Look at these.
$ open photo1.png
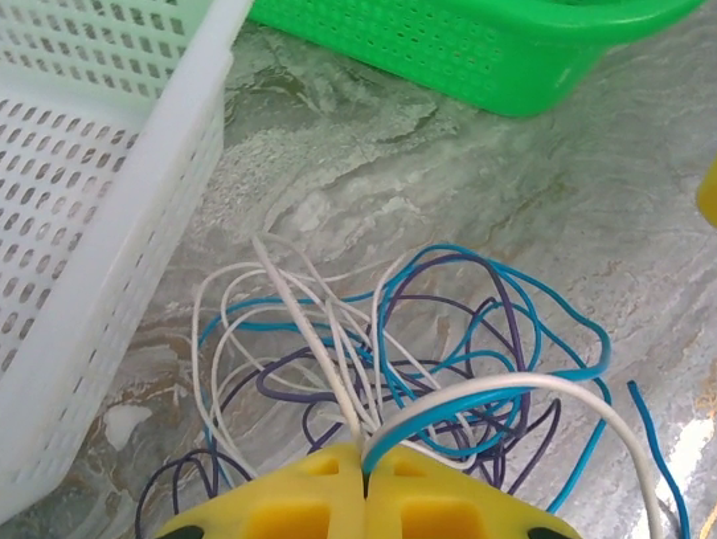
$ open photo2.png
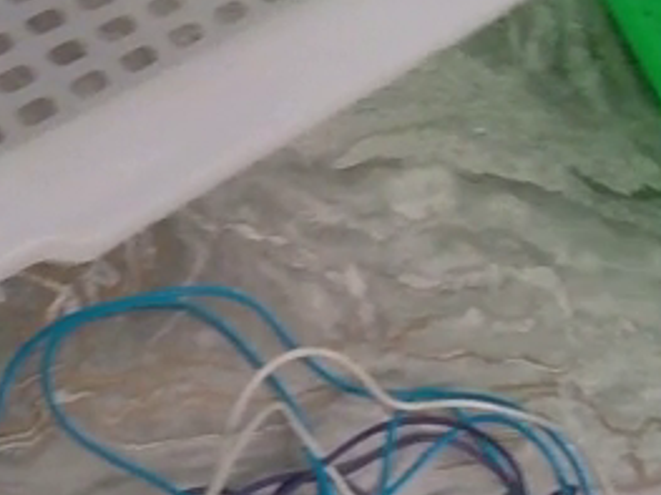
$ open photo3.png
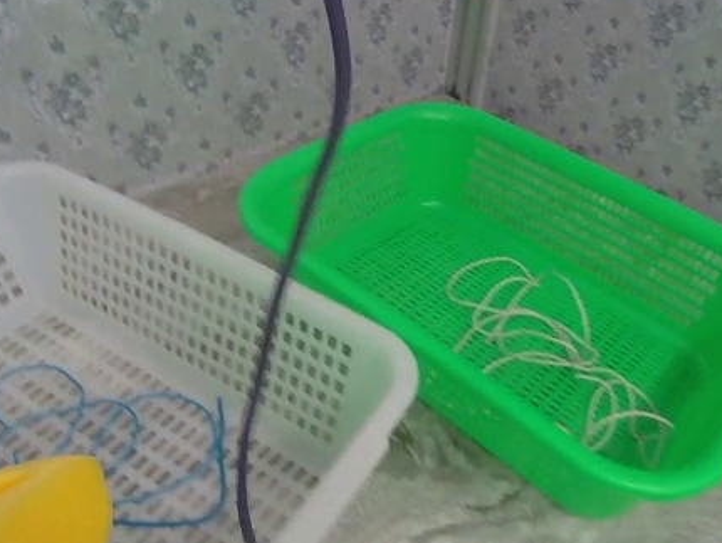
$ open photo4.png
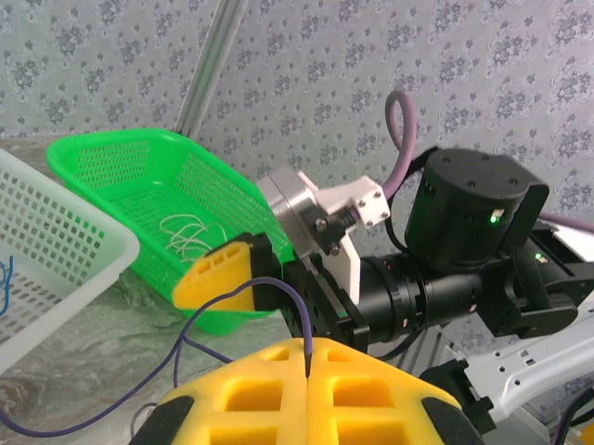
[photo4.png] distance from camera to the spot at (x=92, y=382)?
Its depth is about 14.4 inches.
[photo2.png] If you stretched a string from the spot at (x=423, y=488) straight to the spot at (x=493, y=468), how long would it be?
Close to 0.9 inches.
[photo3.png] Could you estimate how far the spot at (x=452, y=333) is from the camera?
About 20.2 inches.
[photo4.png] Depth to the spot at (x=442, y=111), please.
Close to 26.0 inches.
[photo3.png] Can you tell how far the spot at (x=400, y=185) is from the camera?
Roughly 24.3 inches from the viewpoint.
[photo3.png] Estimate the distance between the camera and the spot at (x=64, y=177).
Somewhere near 18.7 inches.
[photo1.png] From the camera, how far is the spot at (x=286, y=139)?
11.2 inches, roughly.
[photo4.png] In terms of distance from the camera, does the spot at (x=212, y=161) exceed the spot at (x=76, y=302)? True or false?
true
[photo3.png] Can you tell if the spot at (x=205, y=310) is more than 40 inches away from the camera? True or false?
false
